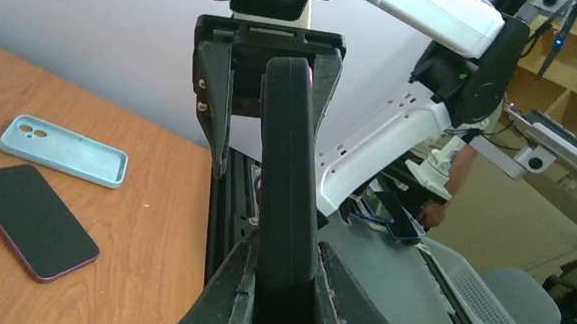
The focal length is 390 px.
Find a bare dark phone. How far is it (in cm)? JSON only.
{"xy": [49, 241], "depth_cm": 39.2}
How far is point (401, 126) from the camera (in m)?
0.458
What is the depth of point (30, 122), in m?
0.523
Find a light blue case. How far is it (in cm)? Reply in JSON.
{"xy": [34, 140], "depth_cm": 50.0}
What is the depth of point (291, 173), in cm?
8.6
